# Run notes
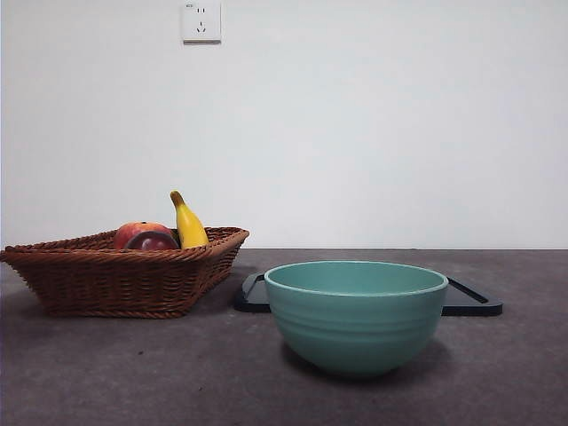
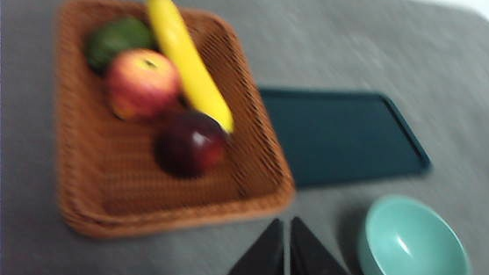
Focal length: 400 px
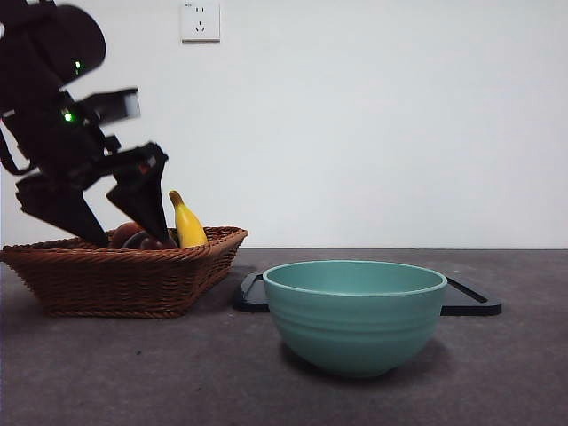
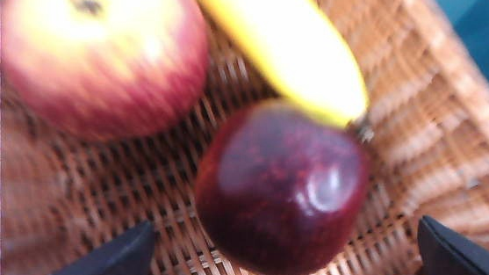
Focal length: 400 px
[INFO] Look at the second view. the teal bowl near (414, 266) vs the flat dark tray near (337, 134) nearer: The teal bowl
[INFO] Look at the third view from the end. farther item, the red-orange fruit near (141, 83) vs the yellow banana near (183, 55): The yellow banana
